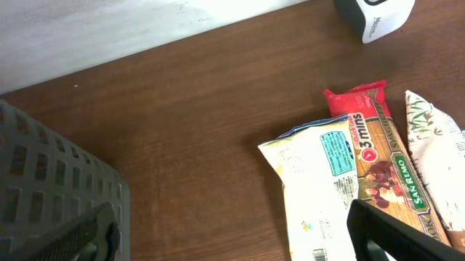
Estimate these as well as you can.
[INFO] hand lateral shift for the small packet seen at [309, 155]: 11 cm to the right
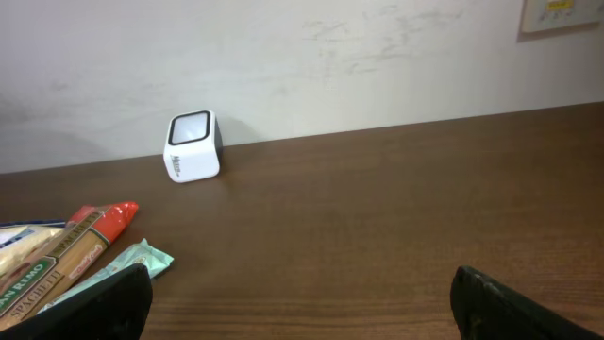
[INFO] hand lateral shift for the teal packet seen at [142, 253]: 17 cm to the left
